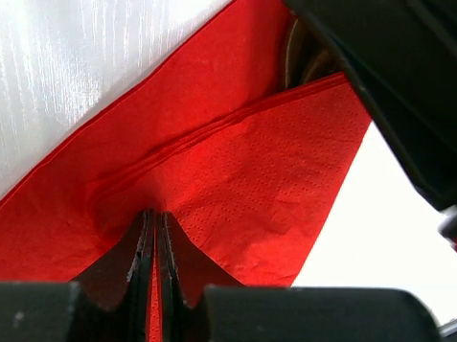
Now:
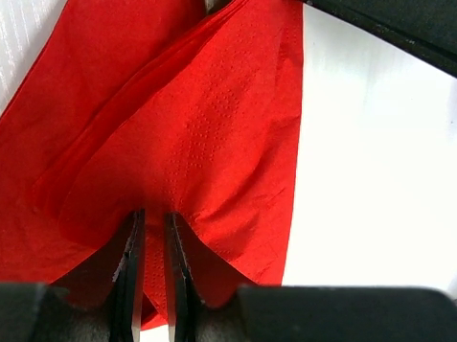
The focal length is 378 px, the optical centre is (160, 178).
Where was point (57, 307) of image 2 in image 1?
on the gripper
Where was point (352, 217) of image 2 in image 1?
[331, 261]
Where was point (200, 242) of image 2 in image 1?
on the gripper
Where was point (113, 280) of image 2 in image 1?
on the gripper
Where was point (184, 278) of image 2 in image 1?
on the gripper
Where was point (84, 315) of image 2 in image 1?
on the gripper
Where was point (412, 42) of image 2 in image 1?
moved
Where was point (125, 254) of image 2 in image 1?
on the gripper
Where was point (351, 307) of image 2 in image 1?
on the gripper
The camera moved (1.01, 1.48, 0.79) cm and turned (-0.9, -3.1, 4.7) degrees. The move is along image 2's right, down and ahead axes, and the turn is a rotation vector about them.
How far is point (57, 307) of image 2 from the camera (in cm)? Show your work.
In image 1: it moves with the camera, so can't triangulate
Depth ~ 3.9 cm
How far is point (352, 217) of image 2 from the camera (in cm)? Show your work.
In image 1: (331, 261)
Lens distortion: small
Corrected for the turn = (331, 261) rotated by (0.9, 3.1, -4.7) degrees = (362, 241)
Disparity in y = 241 - 217 = 24 px
Pixels from centre = 241 - 178 = 63 px
Depth = (focal length * move down - pixels from centre * move ahead) / disparity = (378 * 1.48 - 63 * 0.79) / 24 = (559.44 - 49.77) / 24 = 509.67 / 24 = 21.2 cm
